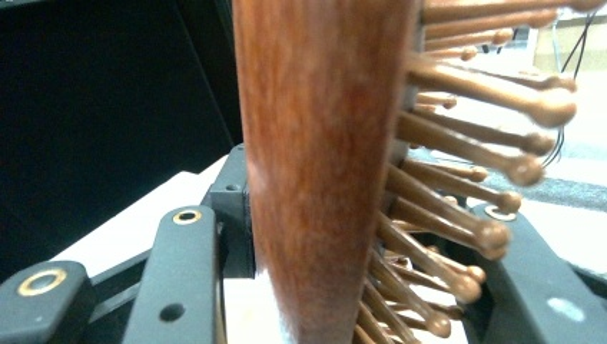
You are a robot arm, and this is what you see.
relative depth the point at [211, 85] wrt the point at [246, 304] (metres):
0.993
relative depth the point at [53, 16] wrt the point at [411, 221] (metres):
0.775
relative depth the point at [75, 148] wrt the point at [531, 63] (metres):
-0.158
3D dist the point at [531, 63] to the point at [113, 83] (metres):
1.455
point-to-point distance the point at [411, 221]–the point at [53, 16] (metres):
1.131
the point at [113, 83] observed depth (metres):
0.998
